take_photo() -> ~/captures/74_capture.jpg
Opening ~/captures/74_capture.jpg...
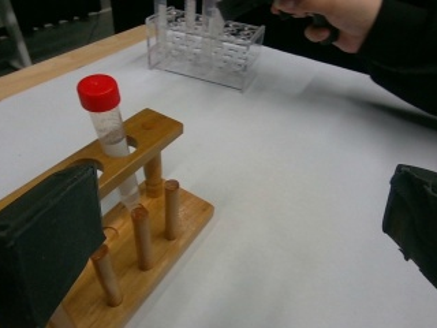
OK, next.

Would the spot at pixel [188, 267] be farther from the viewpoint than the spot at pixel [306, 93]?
Nope.
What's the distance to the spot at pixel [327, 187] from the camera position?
30.1 cm.
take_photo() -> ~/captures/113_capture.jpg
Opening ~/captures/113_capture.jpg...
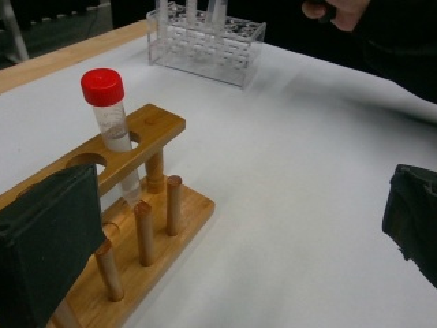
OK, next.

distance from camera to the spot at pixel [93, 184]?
7.9 cm.
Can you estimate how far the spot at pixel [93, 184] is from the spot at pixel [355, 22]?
36.7 cm.
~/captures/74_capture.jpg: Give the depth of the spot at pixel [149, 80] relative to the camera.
43.5 cm.
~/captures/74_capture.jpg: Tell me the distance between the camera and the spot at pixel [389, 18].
33.2 cm.
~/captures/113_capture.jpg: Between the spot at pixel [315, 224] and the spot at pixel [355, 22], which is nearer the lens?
The spot at pixel [315, 224].
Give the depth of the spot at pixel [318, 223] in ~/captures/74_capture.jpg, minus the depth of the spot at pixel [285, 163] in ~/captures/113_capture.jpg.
-5.5 cm.
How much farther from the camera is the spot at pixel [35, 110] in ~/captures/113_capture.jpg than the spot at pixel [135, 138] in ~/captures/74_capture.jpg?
14.6 cm.
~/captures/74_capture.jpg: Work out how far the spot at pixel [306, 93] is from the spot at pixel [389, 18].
14.1 cm.
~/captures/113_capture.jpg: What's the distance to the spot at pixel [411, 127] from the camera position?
39.8 cm.
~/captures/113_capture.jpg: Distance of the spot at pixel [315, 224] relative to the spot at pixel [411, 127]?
24.0 cm.
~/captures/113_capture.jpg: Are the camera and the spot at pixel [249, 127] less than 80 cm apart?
Yep.
